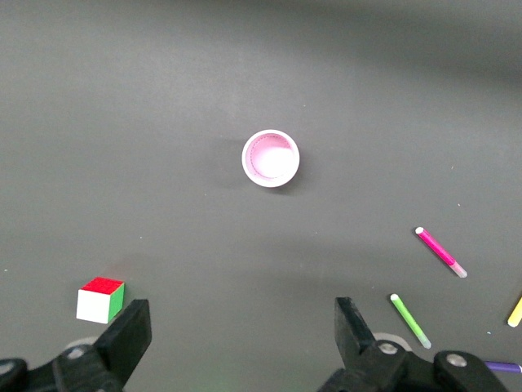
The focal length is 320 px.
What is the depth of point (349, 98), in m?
0.57
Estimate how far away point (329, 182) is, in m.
0.60
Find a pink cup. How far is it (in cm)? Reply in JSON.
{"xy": [272, 159], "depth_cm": 57.6}
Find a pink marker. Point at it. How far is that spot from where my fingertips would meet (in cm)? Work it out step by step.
Where the fingertips would meet: pixel (243, 319), depth ≈ 16.4 cm
Pink marker: pixel (440, 252), depth ≈ 59.3 cm
Ahead = object depth - fingertip depth = 59.3 - 16.4 = 42.9 cm
Right of the fingertips ≈ 34.5 cm
Down from the fingertips ≈ 3.8 cm
Straight-line distance = sqrt(ahead^2 + right^2 + down^2) = sqrt(42.9^2 + 34.5^2 + 3.8^2) = 55.2 cm
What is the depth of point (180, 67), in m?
0.58
